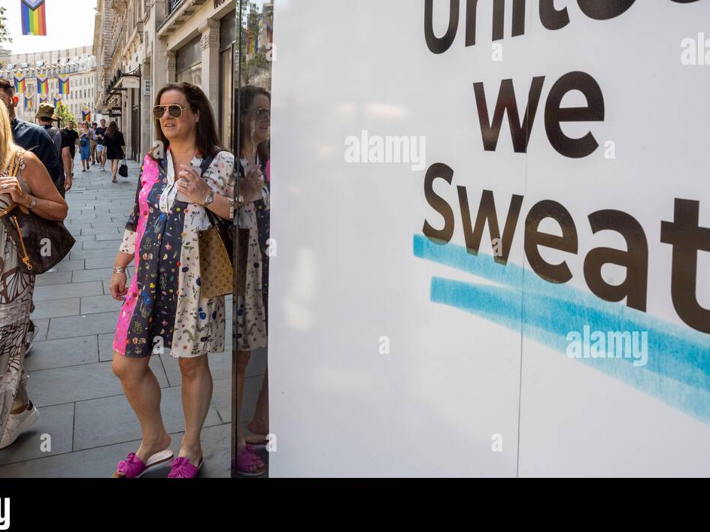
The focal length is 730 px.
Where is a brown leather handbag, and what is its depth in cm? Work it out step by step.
Position in the image: (35, 235)
Edges: (7, 170), (53, 266)
Size in pixels = sqrt((53 - 7)^2 + (266 - 170)^2) = 106 px
Actual size: about 38.5 cm
Depth = focal length * actual size / size in pixels = 730 * 38.5 / 106 = 265.1 cm
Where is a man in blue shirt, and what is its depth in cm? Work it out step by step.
Position in the image: (34, 145)
Edges: (7, 79), (30, 350)
Size in pixels = sqrt((30 - 7)^2 + (350 - 79)^2) = 272 px
Actual size: about 139.1 cm
Depth = focal length * actual size / size in pixels = 730 * 139.1 / 272 = 373.3 cm
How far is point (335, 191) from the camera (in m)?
1.676
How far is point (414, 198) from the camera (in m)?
1.479
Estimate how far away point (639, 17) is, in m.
1.144
